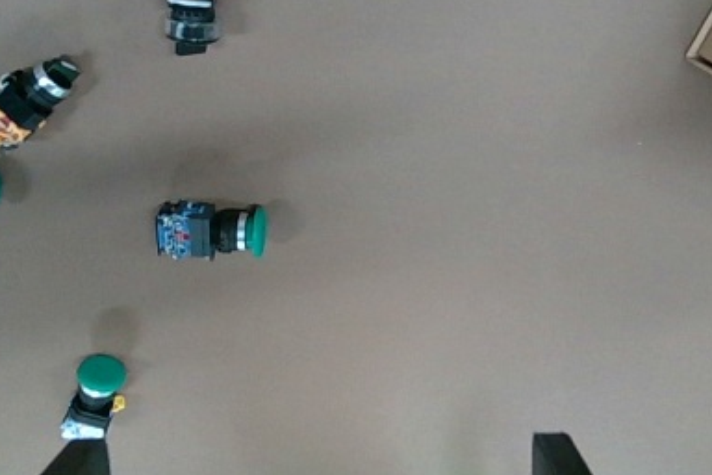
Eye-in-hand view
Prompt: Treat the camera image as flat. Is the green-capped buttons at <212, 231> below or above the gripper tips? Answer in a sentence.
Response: The green-capped buttons at <212, 231> appears above the gripper tips in the camera image.

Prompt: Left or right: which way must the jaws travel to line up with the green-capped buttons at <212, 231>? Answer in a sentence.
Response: In the photo, the green-capped buttons at <212, 231> is found to the left of the gripper.

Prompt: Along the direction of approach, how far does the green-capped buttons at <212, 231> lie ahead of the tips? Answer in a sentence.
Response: Depth-wise, along the approach, the green-capped buttons at <212, 231> lies in front of the fingers by 36.7cm.

